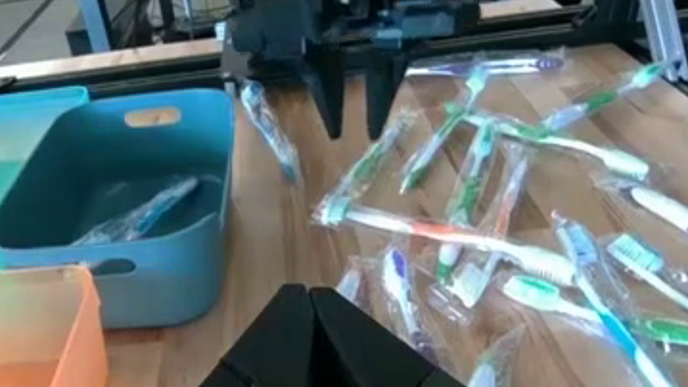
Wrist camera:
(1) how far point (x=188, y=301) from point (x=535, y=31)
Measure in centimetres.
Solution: 52.6 centimetres
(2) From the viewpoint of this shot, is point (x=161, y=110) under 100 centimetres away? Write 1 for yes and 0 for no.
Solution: 1
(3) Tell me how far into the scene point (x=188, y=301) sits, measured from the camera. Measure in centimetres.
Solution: 36.8 centimetres
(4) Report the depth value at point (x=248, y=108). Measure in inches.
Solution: 24.8 inches
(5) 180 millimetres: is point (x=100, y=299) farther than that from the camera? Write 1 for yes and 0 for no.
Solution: 1
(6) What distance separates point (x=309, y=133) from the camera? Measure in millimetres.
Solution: 593 millimetres
